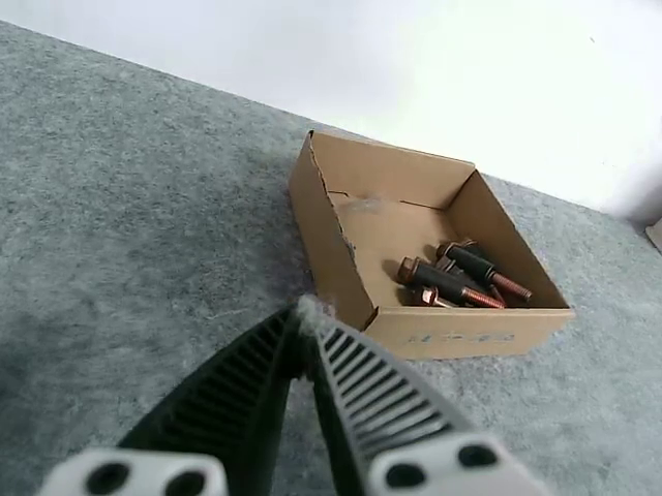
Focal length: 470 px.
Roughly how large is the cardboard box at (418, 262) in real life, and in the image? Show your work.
Actual size ≈ 17.7 cm
Edge pixels: (333, 136), (480, 354)
Size in pixels = √((480 - 333)² + (354 - 136)²) = 263 px
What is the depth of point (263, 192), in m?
0.332
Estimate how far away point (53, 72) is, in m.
0.332
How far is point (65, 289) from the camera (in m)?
0.223
